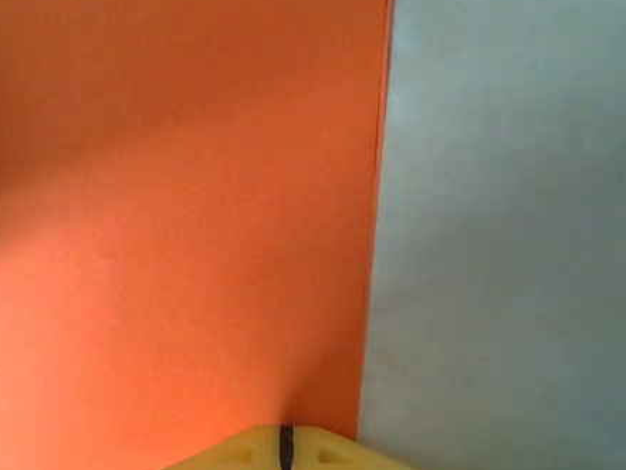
- pixel (547,139) or the sheet near (131,183) farther away: the sheet near (131,183)
- 3D dist pixel (547,139) to the sheet near (131,183): 69 millimetres
- pixel (466,257) distance from pixel (510,151): 14 millimetres
- pixel (196,166) depth estimate: 91 millimetres
- camera-to-pixel (339,379) distance: 86 millimetres
